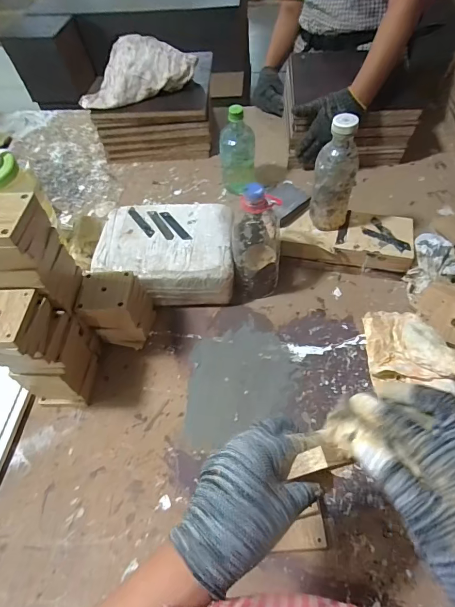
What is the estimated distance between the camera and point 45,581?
1.541ft

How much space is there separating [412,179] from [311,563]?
2.773 ft

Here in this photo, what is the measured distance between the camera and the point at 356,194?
872 mm

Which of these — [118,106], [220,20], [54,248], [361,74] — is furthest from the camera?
[220,20]

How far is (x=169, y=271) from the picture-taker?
2.175 ft

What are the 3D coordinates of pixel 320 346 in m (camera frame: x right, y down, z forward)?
(0.171, 0.079, 0.673)

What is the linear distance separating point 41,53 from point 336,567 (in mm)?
2260

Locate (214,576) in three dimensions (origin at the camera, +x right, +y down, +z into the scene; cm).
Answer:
(-0.9, 18.7, 25.1)

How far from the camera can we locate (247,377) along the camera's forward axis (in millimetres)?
646

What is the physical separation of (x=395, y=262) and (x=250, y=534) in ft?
1.958

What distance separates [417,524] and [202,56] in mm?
1114

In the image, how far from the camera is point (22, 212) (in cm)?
43.7

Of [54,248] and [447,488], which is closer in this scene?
[447,488]

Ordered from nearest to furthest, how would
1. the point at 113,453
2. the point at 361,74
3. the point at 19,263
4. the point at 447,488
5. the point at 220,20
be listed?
the point at 447,488 < the point at 19,263 < the point at 113,453 < the point at 361,74 < the point at 220,20

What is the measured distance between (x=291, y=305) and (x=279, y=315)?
35mm

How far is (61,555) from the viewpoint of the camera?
488 mm

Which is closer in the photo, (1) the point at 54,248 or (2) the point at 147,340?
(1) the point at 54,248

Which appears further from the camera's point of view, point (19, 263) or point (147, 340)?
point (147, 340)

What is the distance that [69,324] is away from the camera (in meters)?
0.563

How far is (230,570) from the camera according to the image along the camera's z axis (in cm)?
25.4

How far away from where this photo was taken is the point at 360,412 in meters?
0.293

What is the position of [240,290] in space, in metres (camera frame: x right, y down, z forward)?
(0.025, -0.026, 0.734)

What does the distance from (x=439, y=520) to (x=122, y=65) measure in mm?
1043
